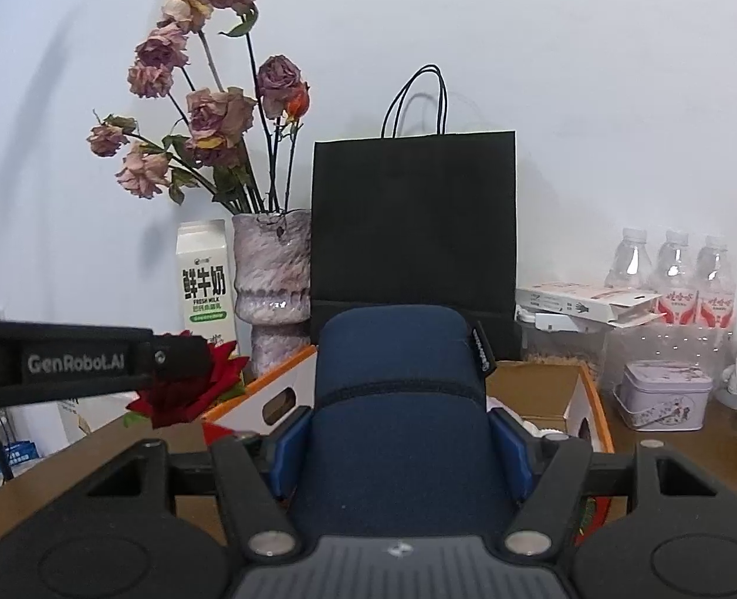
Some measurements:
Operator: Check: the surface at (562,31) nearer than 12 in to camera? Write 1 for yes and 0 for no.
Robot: 0
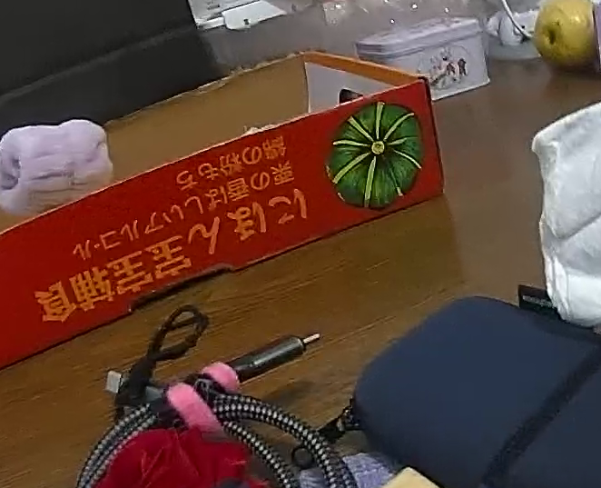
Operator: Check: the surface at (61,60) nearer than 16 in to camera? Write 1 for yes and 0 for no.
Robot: 0
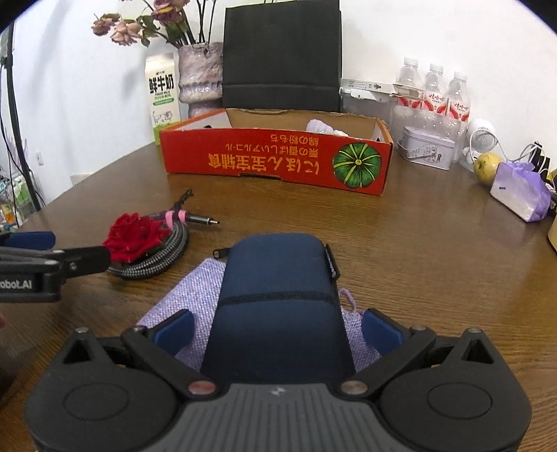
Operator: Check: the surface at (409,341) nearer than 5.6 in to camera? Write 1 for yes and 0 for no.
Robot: 1
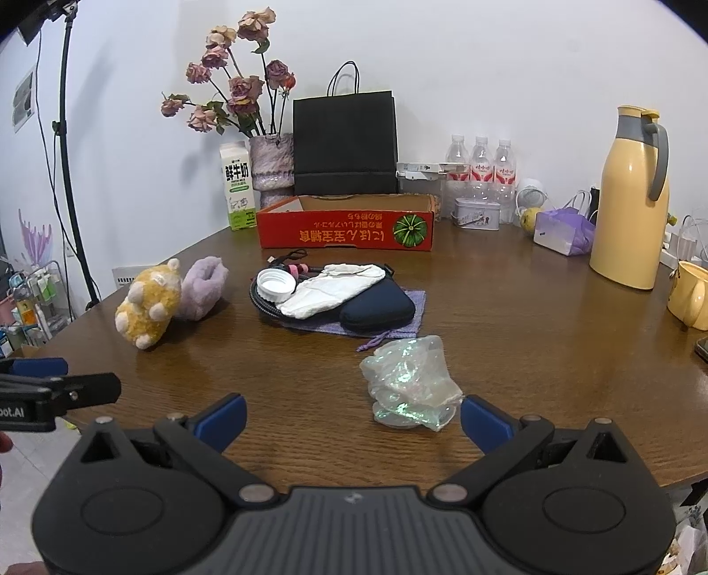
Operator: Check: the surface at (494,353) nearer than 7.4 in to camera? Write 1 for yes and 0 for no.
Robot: 0
